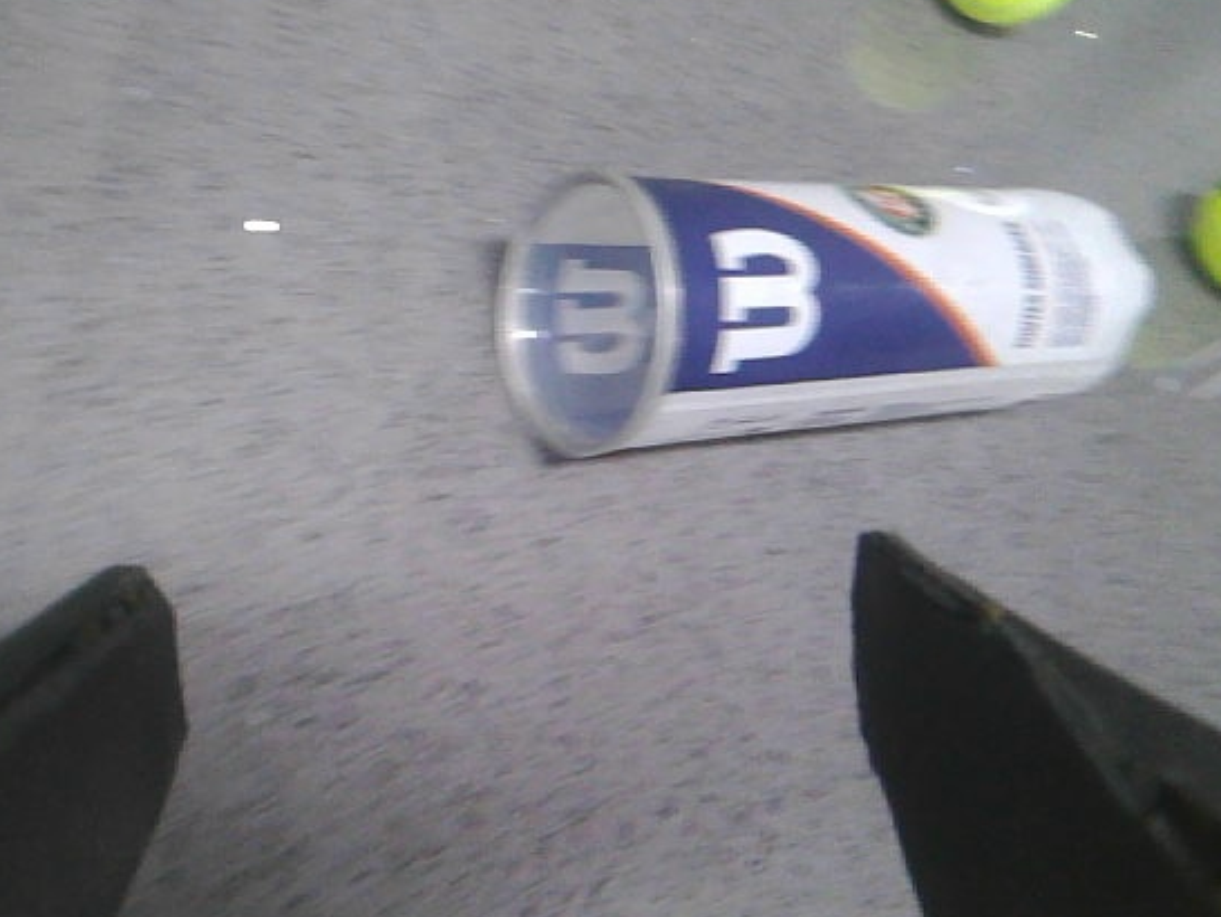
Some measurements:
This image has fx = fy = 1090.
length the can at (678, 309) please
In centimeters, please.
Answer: It's about 20.9 centimeters long.
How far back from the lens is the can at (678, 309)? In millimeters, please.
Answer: The depth is 260 millimeters.
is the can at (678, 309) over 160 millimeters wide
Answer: no
